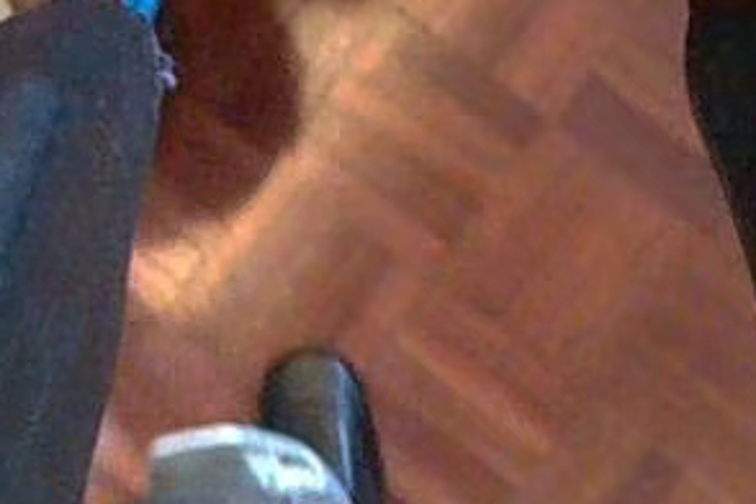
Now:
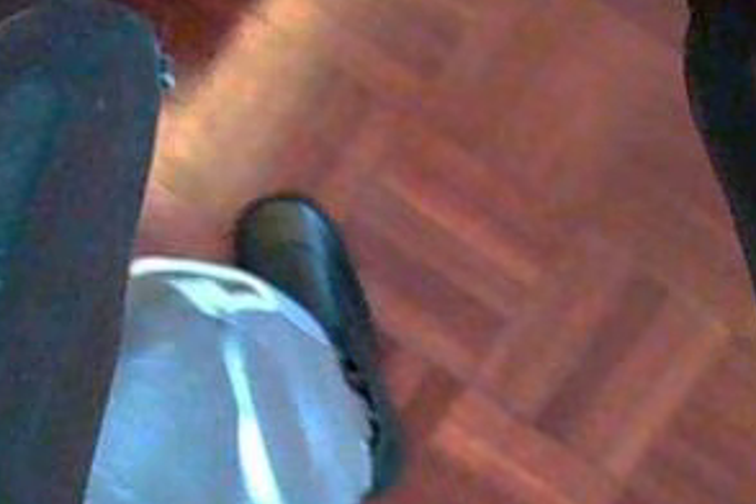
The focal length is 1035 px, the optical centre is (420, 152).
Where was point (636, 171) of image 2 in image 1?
[652, 345]
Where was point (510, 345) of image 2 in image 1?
out of view
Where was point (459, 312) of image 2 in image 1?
[468, 478]
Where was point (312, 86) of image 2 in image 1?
[334, 244]
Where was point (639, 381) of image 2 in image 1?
out of view
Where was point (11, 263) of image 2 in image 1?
on the gripper
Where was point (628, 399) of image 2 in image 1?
out of view
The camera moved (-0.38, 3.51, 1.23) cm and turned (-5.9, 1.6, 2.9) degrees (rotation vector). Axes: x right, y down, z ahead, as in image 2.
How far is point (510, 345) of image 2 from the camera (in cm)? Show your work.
In image 1: out of view, so can't triangulate
Depth ≈ 65.4 cm
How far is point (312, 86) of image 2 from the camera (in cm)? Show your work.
In image 1: (334, 244)
Lens distortion: small
Corrected for the turn = (334, 244) rotated by (5.9, -1.6, -2.9) degrees = (307, 142)
Disparity in y = 142 − 86 = 56 px
Pixels from centre = 142 − 152 = -10 px
Depth = (focal length × move down − pixels from centre × move ahead) / disparity = (1035 × 3.51 − (-10) × 1.23) / 56 = (3632.85 − (-12.3)) / 56 = 3645.15 / 56 = 65.1 cm
